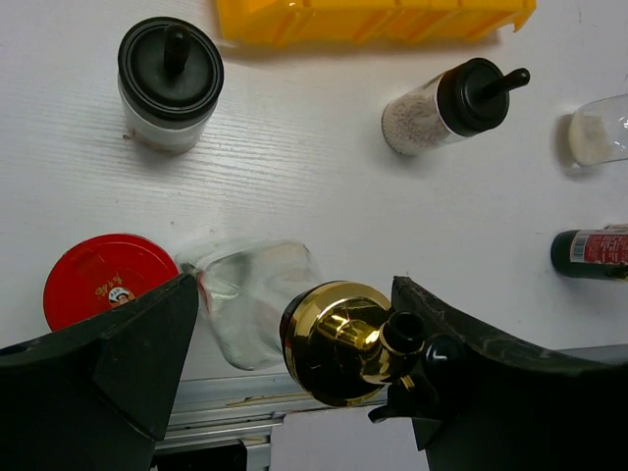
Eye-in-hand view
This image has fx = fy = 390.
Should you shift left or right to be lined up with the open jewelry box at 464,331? no open jewelry box in view
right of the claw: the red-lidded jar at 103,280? nope
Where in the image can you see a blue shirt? not in the image
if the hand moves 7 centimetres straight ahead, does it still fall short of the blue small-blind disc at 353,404 not in the image
